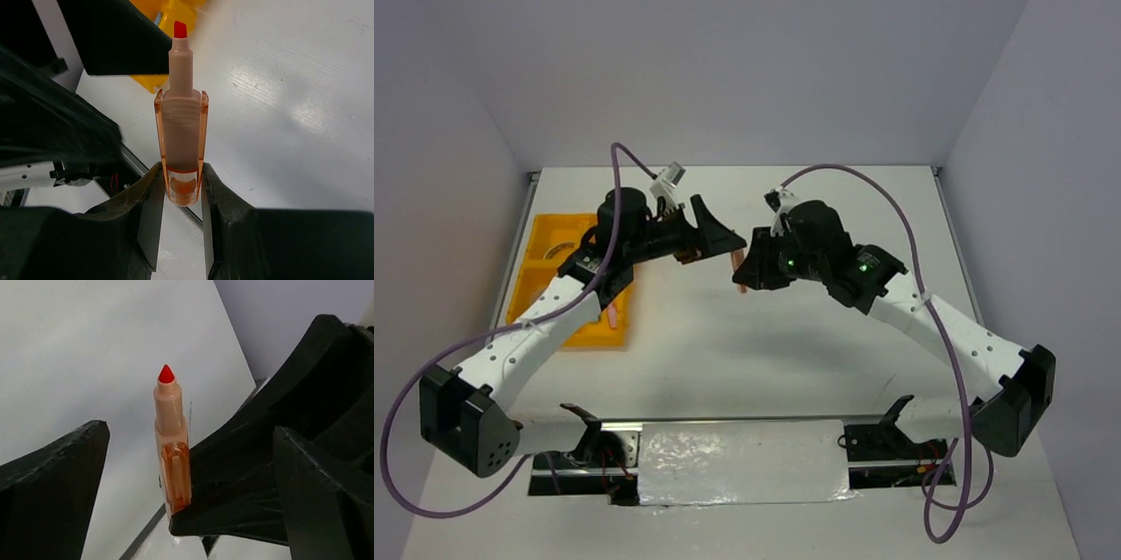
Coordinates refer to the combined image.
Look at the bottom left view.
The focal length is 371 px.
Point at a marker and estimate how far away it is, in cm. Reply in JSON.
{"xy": [171, 443], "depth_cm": 15.7}
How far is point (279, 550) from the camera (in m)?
0.77
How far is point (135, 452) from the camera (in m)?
0.50
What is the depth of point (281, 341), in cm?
77.4
